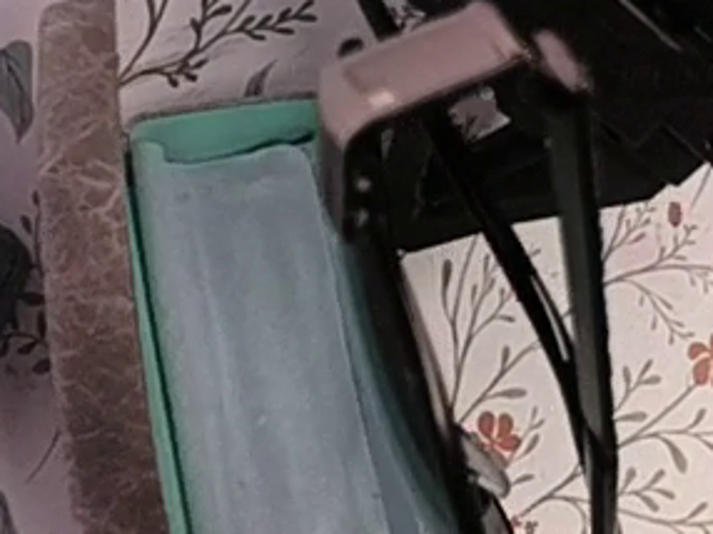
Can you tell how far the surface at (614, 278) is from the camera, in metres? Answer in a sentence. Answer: Judging by eye, the surface at (614, 278) is 0.249 m from the camera.
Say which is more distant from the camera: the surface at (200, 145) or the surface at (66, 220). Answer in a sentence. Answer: Of the surface at (200, 145) and the surface at (66, 220), the one sitting further away is the surface at (200, 145).
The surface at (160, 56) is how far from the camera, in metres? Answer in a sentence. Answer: Seen from the camera, the surface at (160, 56) lies at a depth of 0.255 m.
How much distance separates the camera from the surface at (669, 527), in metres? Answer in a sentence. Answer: From the lens, the surface at (669, 527) is about 0.232 m away.
